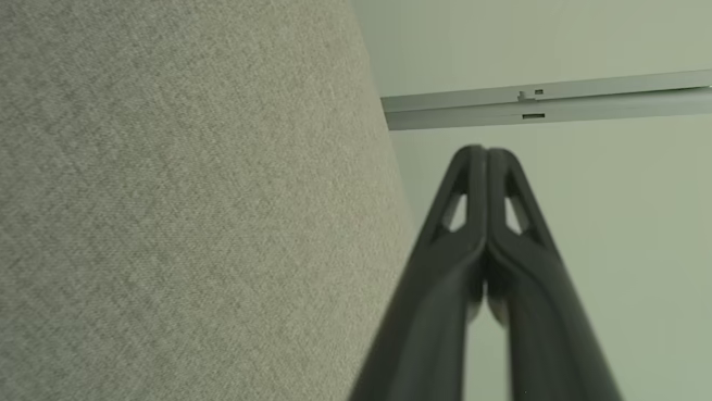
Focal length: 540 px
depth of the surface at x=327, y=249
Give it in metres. Approximately 0.324 metres.
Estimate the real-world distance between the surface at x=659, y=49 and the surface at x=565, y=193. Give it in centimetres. Approximately 26.4 centimetres.
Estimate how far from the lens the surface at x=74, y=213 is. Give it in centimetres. Approximately 17.2 centimetres.
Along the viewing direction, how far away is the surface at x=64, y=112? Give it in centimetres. Approximately 16.7 centimetres.
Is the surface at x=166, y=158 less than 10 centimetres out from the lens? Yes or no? No.
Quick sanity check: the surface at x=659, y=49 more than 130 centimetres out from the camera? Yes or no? No.
